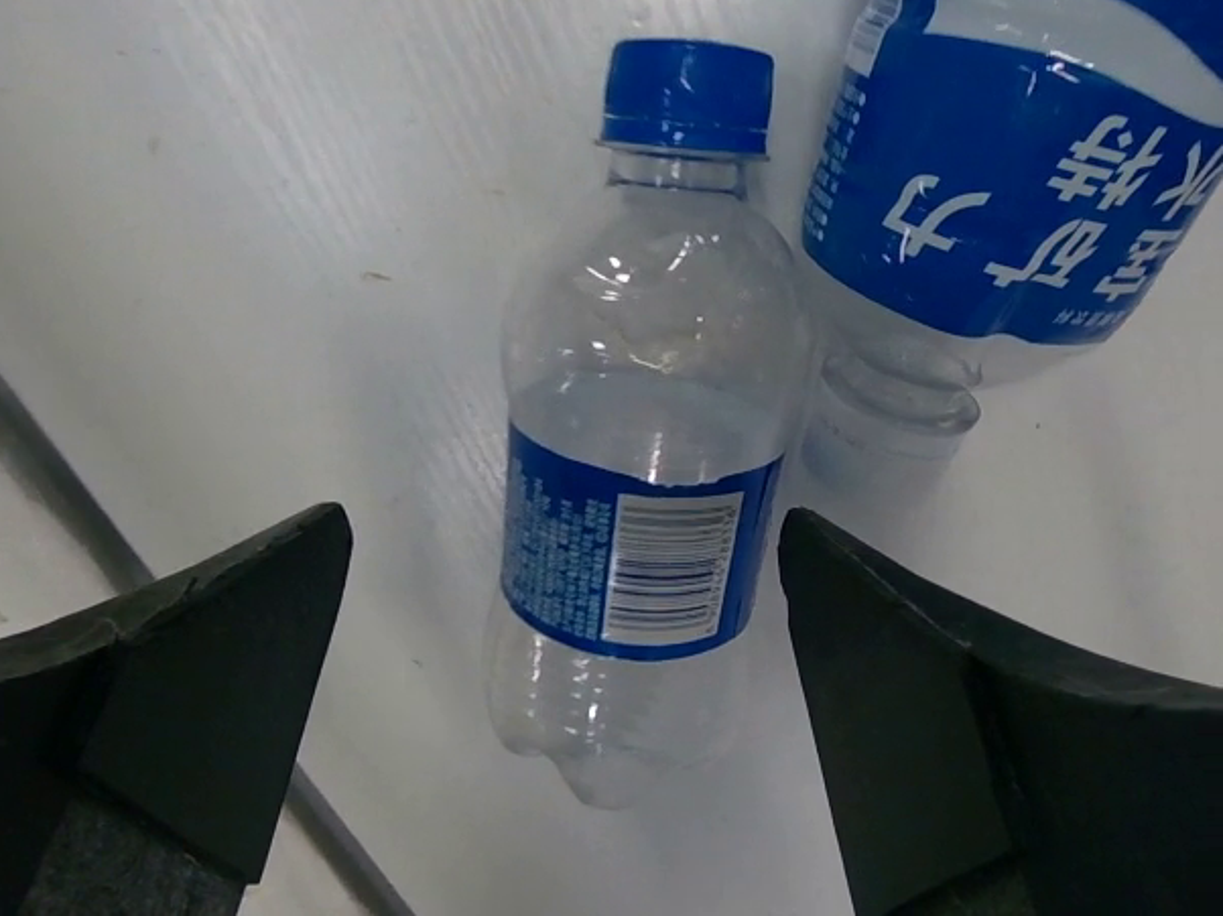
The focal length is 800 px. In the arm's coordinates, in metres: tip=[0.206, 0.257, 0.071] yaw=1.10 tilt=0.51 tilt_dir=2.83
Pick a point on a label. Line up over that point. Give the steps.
Label: pixel (624, 565)
Where the gripper would land: (559, 524)
Error right in the image ≈ 0.012 m
Error up in the image ≈ -0.006 m
Image right, in the arm's axes = (cos(yaw), sin(yaw)) = (cos(1.10), sin(1.10)) = (0.454, 0.891)
Image up, in the arm's axes = (-sin(yaw), cos(yaw)) = (-0.891, 0.454)
Move = error right × image right + error up × image up = 0.012 × (0.454, 0.891) + (-0.006) × (-0.891, 0.454) = (0.011, 0.008) m
New position = tip + move = (0.206, 0.257) + (0.011, 0.008) = (0.217, 0.265) m
Length of the move = √(0.011² + 0.008²) = 0.014 m
Already lined up (within 0.02 m)? 0.014 < 0.02, so yes
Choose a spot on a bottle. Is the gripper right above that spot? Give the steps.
Bottle: pixel (657, 346)
Where the gripper would land: (559, 524)
Error right in the image ≈ 0.016 m
Error up in the image ≈ 0.032 m
Image right, in the arm's axes = (cos(yaw), sin(yaw)) = (cos(1.10), sin(1.10)) = (0.454, 0.891)
Image up, in the arm's axes = (-sin(yaw), cos(yaw)) = (-0.891, 0.454)
Move = error right × image right + error up × image up = 0.016 × (0.454, 0.891) + 0.032 × (-0.891, 0.454) = (-0.021, 0.029) m
New position = tip + move = (0.206, 0.257) + (-0.021, 0.029) = (0.185, 0.286) m
Length of the move = √((-0.021)² + 0.029²) = 0.036 m
Lined up (within 0.02 m)? 0.036 ≥ 0.02, so no
